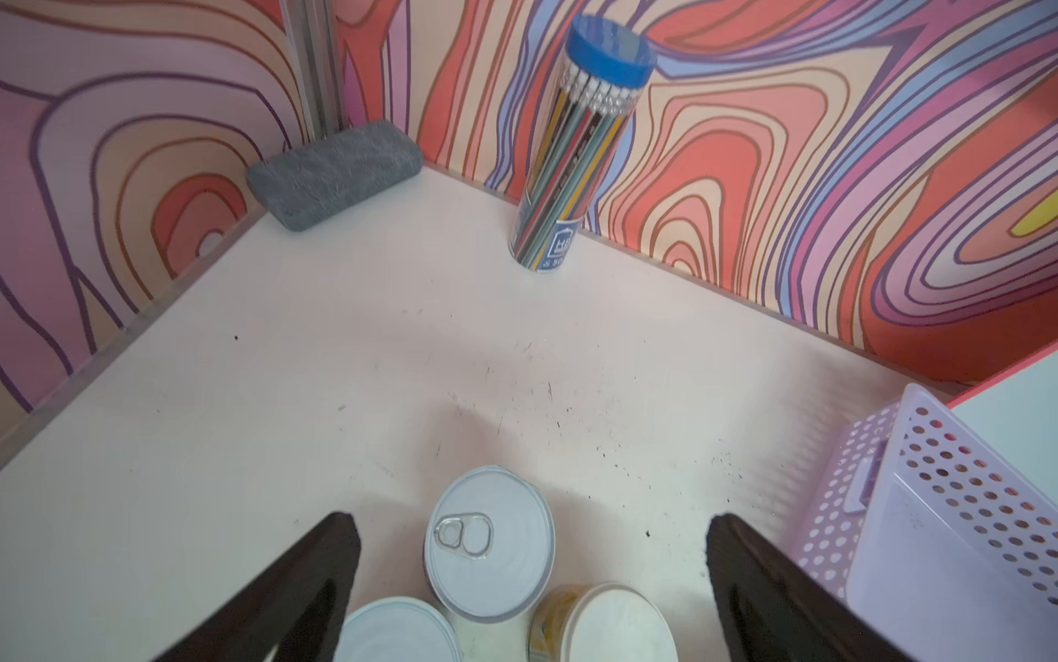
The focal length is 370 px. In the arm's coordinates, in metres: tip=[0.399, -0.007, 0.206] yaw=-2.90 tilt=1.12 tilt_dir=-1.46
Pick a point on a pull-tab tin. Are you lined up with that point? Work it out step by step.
Pull-tab tin: pixel (489, 541)
Going straight down, the gripper lands at: (461, 577)
Error right in the image ≈ 0.013 m
Error up in the image ≈ 0.016 m
Image right, in the arm's axes = (cos(yaw), sin(yaw)) = (cos(-2.90), sin(-2.90)) = (-0.971, -0.239)
Image up, in the arm's axes = (-sin(yaw), cos(yaw)) = (0.239, -0.971)
Move = error right * image right + error up * image up = 0.013 * (-0.971, -0.239) + 0.016 * (0.239, -0.971) = (-0.009, -0.019) m
New position = tip + move = (0.399, -0.007) + (-0.009, -0.019) = (0.390, -0.026) m
Distance to move = sqrt((-0.009)^2 + (-0.019)^2) = 0.021 m
Lined up (within 0.02 m)? 0.021 >= 0.02, so no
